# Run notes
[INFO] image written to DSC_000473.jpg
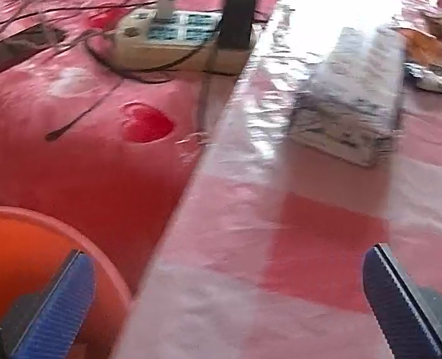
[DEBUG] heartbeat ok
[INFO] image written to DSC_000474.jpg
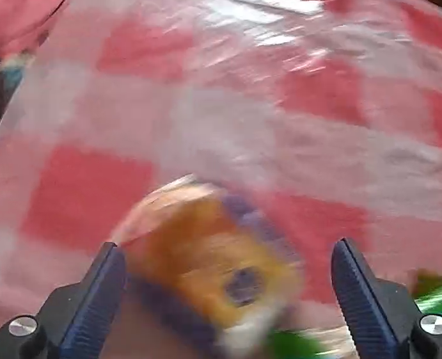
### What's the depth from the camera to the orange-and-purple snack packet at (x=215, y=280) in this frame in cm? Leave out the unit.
15.8

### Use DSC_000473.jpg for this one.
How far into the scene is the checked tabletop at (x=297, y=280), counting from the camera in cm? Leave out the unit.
16.5

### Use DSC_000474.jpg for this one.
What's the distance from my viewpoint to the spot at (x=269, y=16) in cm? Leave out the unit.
26.9

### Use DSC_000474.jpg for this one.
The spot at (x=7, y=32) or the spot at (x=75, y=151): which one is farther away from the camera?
spot at (x=7, y=32)

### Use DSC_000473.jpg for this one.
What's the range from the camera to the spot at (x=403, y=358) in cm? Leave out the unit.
8.0

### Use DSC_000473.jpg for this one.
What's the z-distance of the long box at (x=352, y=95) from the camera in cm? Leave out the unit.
20.5

